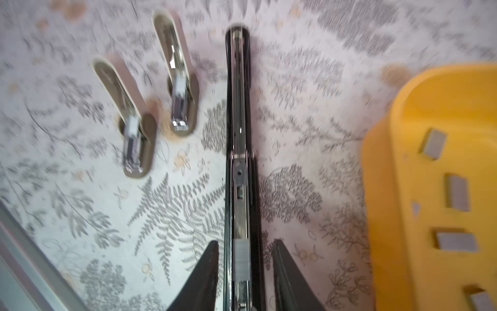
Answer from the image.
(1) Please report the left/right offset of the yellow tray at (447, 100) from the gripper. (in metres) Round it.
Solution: 0.17 m to the right
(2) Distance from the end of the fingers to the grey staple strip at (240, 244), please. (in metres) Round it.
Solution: 0.05 m
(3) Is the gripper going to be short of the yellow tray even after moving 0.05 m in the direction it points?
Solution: Yes
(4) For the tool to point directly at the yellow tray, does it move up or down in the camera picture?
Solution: Up
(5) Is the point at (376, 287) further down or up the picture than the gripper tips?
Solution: Down
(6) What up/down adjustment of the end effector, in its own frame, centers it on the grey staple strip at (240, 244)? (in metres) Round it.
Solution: 0.04 m down
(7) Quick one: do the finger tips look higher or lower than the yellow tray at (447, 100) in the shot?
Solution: Lower
